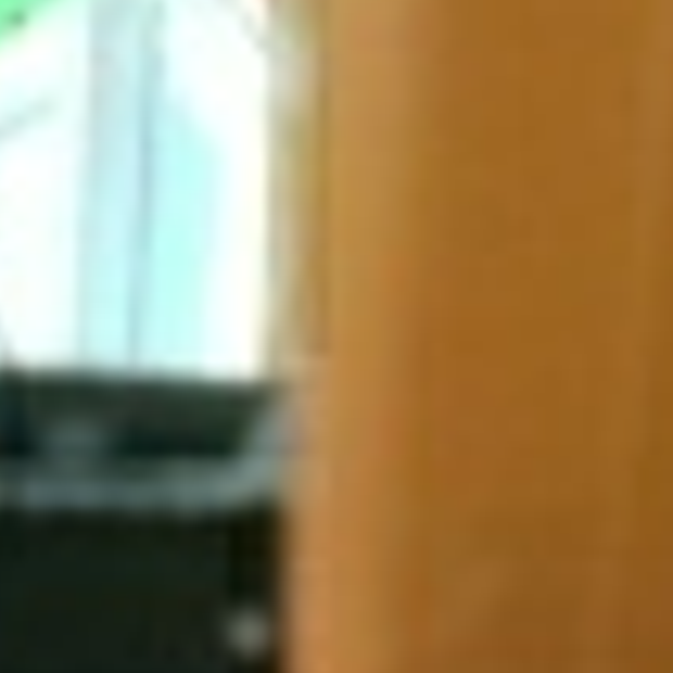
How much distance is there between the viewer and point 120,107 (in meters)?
0.265

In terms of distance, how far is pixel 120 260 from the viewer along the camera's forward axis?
27.4 cm

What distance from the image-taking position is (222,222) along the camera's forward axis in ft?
0.896

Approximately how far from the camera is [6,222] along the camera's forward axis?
32.3 cm

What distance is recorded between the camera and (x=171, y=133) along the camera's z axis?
26.9 cm

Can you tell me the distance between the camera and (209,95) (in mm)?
258
